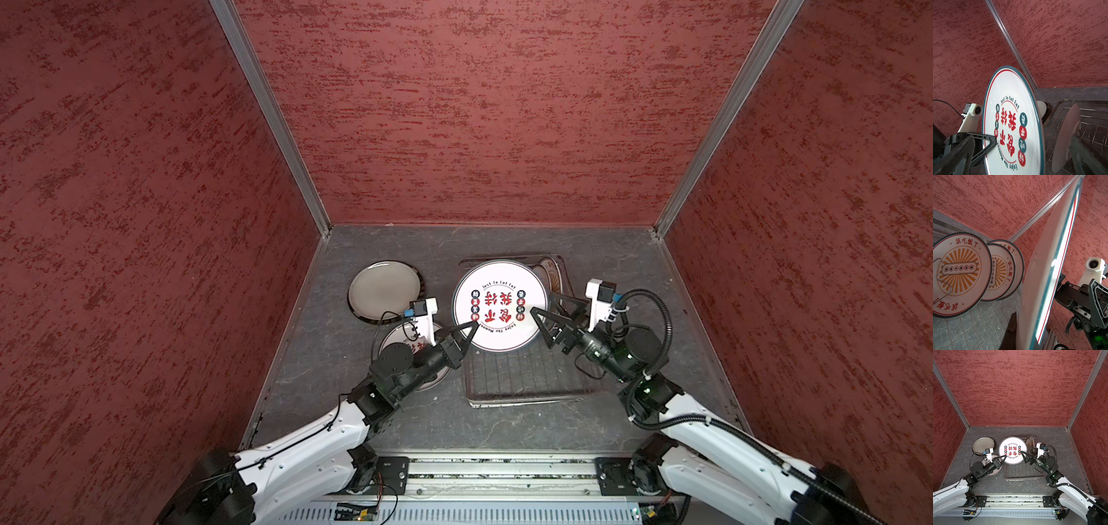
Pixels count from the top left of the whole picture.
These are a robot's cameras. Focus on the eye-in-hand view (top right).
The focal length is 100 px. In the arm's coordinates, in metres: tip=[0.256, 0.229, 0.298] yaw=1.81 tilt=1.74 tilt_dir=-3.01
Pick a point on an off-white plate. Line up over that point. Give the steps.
Off-white plate: at (1066, 136)
Spot straight below the gripper: (1034, 163)
Error right in the picture ≈ 0.044 m
Error up in the picture ≈ 0.104 m
Picture right, in the arm's axes = (cos(yaw), sin(yaw)) = (cos(1.81), sin(1.81)) = (-0.237, 0.972)
Picture up, in the arm's axes = (-sin(yaw), cos(yaw)) = (-0.972, -0.237)
Move = error right × picture right + error up × picture up = 0.044 × (-0.237, 0.972) + 0.104 × (-0.972, -0.237) = (-0.112, 0.018) m
Target = tip + move = (0.256, 0.229) + (-0.112, 0.018) = (0.144, 0.247) m
Distance to move = √((-0.112)² + 0.018²) = 0.113 m
Lined up before the move (within 0.02 m)? 0.113 ≥ 0.02, so no
